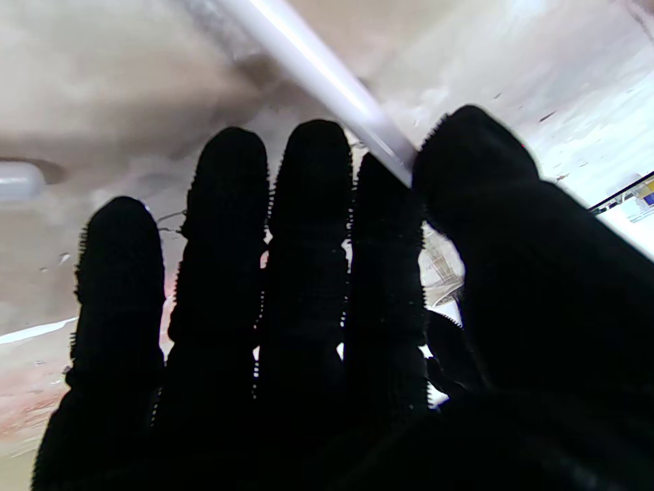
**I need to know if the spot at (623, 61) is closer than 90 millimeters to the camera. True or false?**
false

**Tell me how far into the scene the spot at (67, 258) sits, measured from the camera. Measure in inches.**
It's roughly 4.4 inches from the lens.

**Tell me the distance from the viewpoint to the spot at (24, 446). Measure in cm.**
Estimated at 33.7 centimeters.

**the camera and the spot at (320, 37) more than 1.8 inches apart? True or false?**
true

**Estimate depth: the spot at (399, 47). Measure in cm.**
It's roughly 9.6 centimeters from the lens.

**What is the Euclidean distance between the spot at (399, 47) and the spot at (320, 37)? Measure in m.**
Looks like 0.025 meters.

